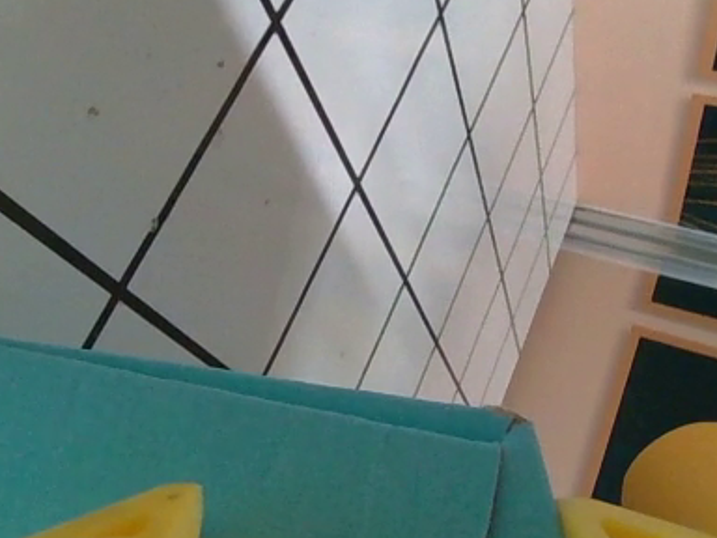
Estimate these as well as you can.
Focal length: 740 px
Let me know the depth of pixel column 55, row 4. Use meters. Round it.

0.16

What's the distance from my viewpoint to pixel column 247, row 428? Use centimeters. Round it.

11

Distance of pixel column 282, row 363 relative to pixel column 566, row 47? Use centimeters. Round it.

42

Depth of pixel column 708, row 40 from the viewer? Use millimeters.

558

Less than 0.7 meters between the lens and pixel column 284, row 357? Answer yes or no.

Yes.

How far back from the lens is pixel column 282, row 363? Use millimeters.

306

